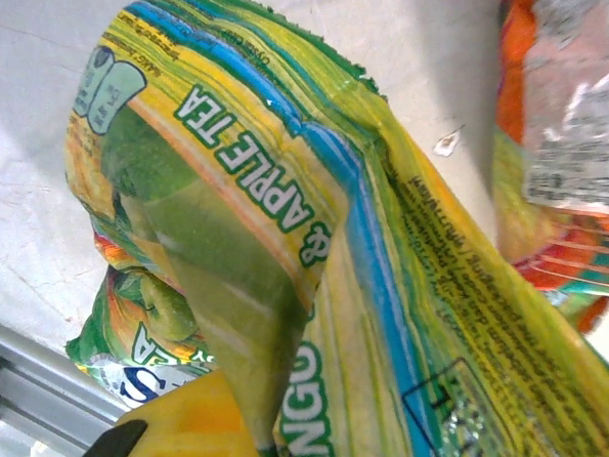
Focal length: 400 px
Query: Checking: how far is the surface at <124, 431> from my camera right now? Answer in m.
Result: 0.060 m
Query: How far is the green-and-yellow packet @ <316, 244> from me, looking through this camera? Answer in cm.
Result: 6.9 cm
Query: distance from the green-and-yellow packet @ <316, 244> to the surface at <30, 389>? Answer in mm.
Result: 233 mm
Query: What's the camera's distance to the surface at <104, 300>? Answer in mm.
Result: 115 mm
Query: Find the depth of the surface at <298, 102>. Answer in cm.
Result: 7.5 cm
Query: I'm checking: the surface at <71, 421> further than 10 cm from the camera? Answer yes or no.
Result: Yes
